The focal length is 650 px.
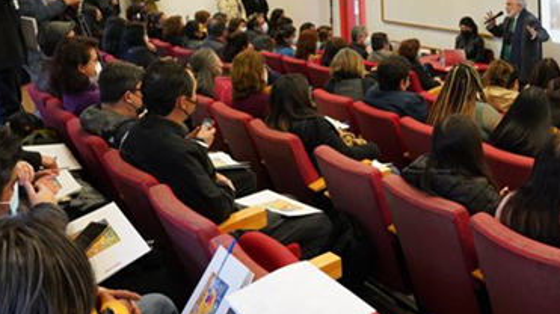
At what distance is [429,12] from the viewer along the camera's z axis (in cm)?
1009

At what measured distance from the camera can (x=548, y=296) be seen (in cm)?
194

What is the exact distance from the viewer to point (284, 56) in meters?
6.85

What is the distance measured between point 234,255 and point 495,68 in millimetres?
3435

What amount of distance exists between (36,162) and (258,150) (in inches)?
54.8

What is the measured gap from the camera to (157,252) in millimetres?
2531

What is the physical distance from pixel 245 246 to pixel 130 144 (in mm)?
974

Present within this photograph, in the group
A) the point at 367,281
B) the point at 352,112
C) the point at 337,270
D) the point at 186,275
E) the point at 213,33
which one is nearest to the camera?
the point at 337,270

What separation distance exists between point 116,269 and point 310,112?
1834 mm

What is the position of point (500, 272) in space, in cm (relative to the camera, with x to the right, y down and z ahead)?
(73, 38, 210)

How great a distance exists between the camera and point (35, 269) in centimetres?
115

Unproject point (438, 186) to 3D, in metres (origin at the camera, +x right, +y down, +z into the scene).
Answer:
(0.64, 0.12, 2.57)

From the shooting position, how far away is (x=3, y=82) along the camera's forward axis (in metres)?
4.13

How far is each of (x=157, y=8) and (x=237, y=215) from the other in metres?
8.72

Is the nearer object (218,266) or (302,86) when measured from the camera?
(218,266)

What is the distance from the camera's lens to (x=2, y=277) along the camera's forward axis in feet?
3.72

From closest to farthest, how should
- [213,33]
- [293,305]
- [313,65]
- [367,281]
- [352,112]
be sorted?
1. [293,305]
2. [367,281]
3. [352,112]
4. [313,65]
5. [213,33]

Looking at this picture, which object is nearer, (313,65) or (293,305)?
(293,305)

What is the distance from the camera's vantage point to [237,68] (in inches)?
173

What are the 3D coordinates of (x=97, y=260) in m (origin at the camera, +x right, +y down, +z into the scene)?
(-0.58, 0.33, 2.16)

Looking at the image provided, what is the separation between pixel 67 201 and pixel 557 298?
1.87 m

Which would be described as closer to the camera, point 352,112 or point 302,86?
point 302,86

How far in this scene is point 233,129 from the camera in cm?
410
